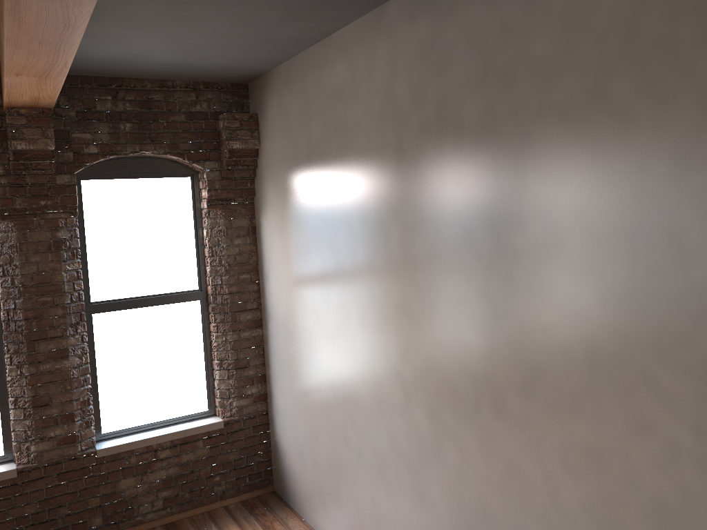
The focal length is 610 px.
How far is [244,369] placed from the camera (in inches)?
197

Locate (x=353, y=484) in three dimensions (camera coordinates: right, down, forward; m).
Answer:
(0.00, 1.58, 3.90)

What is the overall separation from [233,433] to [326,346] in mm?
1473

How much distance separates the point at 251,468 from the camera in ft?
16.6

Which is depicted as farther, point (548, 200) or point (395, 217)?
point (395, 217)

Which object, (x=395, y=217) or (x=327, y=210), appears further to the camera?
(x=327, y=210)

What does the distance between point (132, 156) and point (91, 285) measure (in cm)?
103

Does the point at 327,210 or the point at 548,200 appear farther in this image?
the point at 327,210

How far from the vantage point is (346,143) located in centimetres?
365

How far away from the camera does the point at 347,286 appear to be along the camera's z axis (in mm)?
3765

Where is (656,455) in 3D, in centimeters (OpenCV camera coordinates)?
(100, 72, 201)

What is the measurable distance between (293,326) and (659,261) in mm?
3011

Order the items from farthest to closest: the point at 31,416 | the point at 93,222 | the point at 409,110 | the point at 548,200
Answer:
the point at 93,222 → the point at 31,416 → the point at 409,110 → the point at 548,200

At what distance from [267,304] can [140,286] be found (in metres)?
1.00

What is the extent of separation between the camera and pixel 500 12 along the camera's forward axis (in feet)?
8.11

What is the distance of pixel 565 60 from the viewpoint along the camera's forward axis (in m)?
2.21

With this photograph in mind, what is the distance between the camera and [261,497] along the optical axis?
5.03 meters

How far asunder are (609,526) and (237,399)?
3.37 metres

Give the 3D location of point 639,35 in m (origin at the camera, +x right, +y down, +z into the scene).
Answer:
(0.91, -0.64, 1.95)

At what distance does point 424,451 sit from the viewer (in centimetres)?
318

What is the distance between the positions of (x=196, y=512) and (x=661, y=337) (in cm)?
406

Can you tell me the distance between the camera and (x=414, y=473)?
3.28m

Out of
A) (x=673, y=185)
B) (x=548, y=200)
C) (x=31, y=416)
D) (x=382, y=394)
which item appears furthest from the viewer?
(x=31, y=416)
